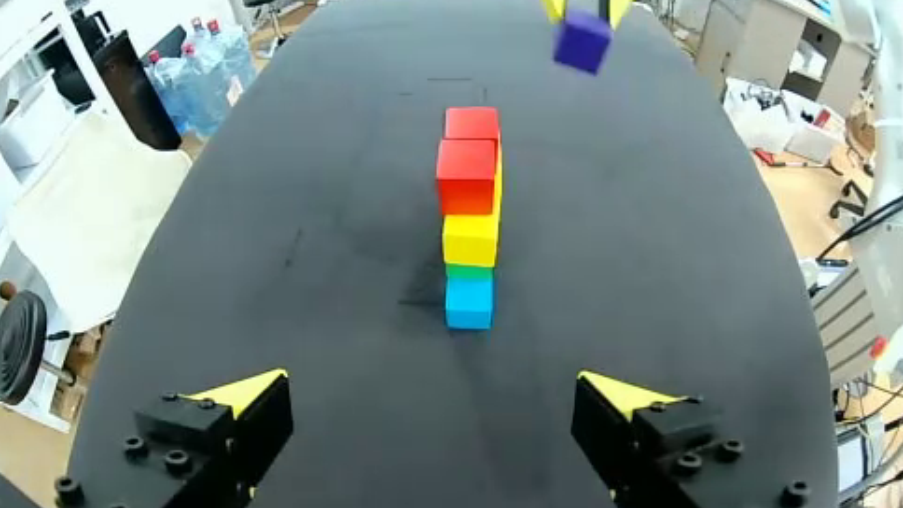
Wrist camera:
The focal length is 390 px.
- Does a 0.02 metres opening suffice to grasp the blue cube located at 469,296 across its width?
- no
- Does a 0.04 metres opening suffice to grasp the red cube located at 463,159 across its width?
- yes
- What distance separates the blue cube located at 469,296 from the camera?
- 0.254 metres
